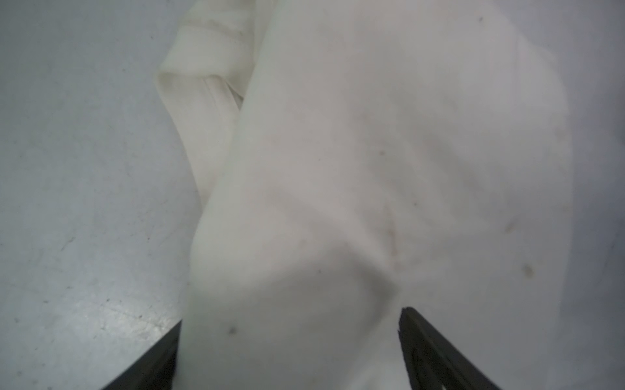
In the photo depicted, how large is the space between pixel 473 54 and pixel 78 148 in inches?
8.29

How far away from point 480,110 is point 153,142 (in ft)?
0.59

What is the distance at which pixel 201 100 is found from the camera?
0.10 meters

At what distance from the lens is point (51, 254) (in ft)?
0.30

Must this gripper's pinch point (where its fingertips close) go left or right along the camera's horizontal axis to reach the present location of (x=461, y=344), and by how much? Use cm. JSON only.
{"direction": "right", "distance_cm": 9.8}

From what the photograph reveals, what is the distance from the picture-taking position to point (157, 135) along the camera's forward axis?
0.10 metres

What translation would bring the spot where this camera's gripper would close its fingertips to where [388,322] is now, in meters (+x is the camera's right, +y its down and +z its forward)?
(0.049, 0.018, 0.030)

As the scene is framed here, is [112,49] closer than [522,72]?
Yes

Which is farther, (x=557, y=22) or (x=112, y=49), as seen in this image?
(x=557, y=22)

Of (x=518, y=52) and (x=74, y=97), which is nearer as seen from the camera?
(x=74, y=97)

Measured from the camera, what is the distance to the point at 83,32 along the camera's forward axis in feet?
0.30

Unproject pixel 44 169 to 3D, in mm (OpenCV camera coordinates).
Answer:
(-107, -9, 90)

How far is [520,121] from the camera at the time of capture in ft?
0.47

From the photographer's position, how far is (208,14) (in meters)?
0.10

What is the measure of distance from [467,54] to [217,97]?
145mm

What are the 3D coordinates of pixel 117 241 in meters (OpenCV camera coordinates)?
(-0.082, 0.020, 0.096)

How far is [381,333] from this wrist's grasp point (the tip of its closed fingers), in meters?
0.06

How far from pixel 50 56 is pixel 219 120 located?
0.07 meters

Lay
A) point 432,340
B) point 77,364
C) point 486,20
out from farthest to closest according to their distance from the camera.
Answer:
point 486,20 → point 77,364 → point 432,340

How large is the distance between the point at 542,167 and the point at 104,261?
0.838 feet

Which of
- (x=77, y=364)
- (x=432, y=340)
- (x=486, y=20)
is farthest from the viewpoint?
(x=486, y=20)

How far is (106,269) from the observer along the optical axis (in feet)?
0.31

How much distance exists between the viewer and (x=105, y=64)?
0.09 meters

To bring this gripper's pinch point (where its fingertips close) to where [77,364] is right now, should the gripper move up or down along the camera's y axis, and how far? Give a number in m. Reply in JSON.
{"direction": "down", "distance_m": 0.018}

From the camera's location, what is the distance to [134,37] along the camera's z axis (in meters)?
0.10

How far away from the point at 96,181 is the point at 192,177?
0.04 metres

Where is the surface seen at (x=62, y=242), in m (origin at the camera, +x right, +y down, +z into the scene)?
(-0.101, 0.019, 0.092)
